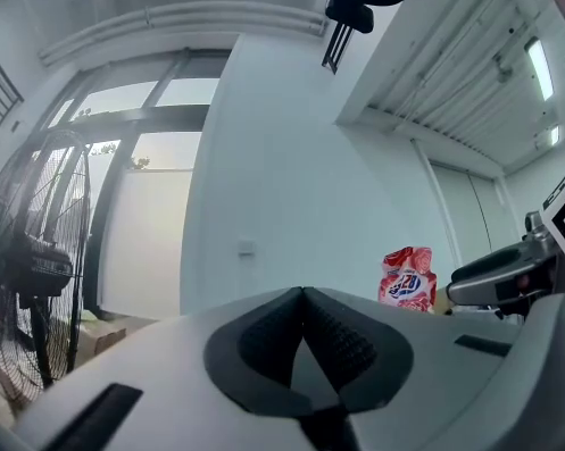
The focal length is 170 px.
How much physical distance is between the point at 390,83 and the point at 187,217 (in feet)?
7.242

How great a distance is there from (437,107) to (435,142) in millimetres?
511

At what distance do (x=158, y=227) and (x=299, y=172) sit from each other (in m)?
1.209

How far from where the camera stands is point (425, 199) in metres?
1.452

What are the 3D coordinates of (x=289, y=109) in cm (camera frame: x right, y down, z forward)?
(4.7, -108.7, 139.8)

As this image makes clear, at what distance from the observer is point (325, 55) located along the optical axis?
5.624 feet

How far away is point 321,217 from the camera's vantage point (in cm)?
116.1

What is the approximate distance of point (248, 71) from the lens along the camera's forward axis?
1491 mm

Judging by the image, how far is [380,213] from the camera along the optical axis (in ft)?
4.157

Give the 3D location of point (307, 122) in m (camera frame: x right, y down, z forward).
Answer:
(0.218, -0.950, 1.395)

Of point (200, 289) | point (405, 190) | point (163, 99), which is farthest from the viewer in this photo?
point (163, 99)

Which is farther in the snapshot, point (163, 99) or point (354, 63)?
point (163, 99)

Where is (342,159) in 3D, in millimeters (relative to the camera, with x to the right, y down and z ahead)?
(513, -562, 1341)

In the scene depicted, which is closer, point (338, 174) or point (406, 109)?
point (338, 174)

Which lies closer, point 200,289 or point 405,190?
point 200,289

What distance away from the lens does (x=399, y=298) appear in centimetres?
41.3

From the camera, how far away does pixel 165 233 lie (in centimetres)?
125.8

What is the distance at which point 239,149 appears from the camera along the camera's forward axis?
3.905 feet

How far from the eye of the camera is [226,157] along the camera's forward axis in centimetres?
115.6

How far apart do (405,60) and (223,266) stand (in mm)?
2306

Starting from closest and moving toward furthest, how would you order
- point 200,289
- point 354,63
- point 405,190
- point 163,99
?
1. point 200,289
2. point 354,63
3. point 405,190
4. point 163,99

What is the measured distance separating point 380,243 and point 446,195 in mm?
1750

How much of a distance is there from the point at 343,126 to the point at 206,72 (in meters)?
2.198
